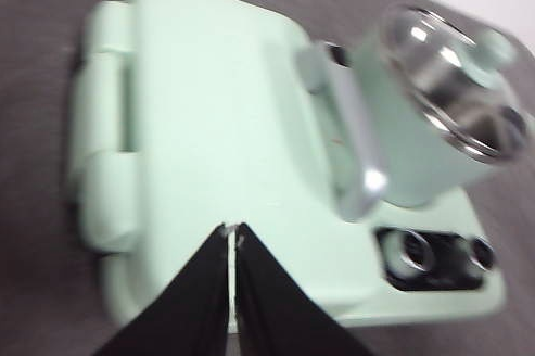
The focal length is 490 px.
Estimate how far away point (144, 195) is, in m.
0.27
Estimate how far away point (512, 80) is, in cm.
88.8
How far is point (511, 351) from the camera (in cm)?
46.9
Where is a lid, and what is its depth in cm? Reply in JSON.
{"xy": [446, 70], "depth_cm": 40.0}
